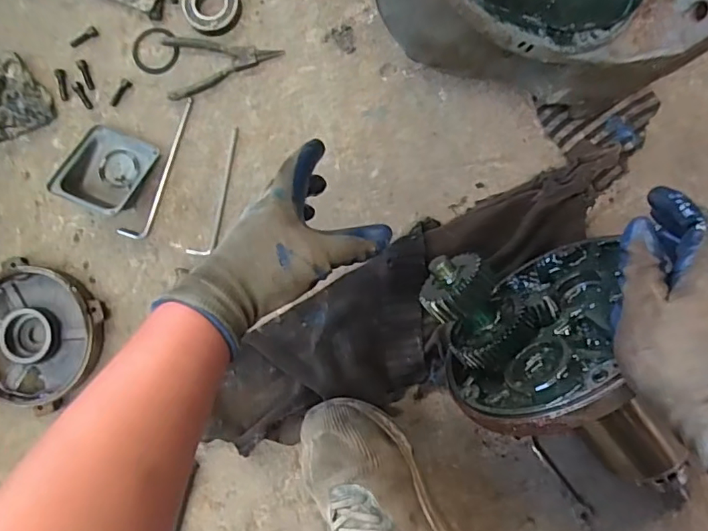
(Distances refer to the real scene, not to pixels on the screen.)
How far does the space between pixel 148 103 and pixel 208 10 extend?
13.3cm

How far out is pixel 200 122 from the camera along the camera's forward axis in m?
0.614

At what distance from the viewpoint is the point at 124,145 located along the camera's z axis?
0.611 m

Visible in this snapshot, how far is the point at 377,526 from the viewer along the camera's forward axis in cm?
45.7

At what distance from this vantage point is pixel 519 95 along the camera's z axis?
590mm

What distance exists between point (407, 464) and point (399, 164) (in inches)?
12.75

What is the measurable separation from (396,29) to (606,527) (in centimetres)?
54.7

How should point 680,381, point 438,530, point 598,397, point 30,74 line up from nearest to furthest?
1. point 680,381
2. point 598,397
3. point 438,530
4. point 30,74

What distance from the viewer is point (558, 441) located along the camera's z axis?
0.552 meters

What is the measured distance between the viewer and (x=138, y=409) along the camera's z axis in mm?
272

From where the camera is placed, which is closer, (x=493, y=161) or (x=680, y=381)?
(x=680, y=381)

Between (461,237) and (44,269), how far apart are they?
0.475 m

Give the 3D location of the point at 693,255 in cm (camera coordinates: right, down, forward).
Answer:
(22.4, -0.6, 33.9)

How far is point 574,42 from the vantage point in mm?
434

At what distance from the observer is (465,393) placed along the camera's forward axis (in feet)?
1.471

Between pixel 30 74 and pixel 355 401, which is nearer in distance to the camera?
pixel 355 401

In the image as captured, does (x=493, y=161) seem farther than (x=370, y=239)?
Yes

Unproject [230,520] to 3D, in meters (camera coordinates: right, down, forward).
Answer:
(-0.136, 0.282, 0.572)

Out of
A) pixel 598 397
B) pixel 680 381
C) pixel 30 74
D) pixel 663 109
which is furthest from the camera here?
pixel 30 74

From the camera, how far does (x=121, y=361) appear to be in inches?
11.34

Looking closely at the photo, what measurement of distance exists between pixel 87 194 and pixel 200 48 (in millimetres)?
219

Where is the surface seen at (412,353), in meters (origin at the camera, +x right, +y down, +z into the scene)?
(0.064, 0.096, 0.565)

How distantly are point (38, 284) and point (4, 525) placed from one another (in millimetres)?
453
